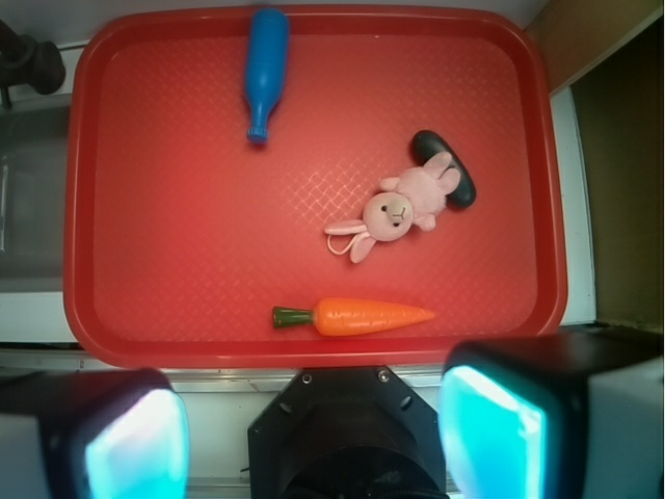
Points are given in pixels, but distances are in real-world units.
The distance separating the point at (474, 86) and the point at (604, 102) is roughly 0.105 m.
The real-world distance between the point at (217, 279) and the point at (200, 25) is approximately 0.207 m.
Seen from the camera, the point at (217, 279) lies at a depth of 0.261 m.
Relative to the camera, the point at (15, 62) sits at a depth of 0.240 m.
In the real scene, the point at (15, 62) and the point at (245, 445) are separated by 0.350 m, point to point.
